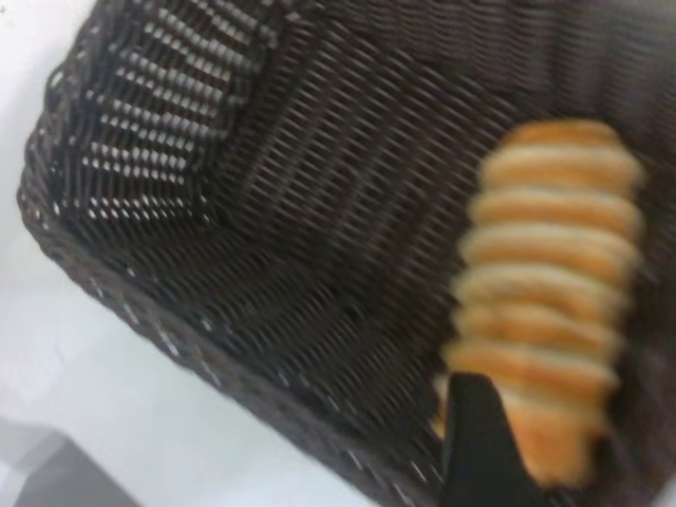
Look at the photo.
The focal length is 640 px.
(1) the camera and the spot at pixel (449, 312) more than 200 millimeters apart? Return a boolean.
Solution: true
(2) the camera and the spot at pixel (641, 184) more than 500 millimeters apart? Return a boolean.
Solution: false
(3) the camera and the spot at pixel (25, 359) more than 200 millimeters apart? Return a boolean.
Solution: true
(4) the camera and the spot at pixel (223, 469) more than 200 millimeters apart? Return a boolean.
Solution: true
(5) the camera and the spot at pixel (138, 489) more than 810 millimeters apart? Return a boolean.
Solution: false
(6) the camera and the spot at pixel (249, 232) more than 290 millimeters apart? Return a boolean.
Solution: true
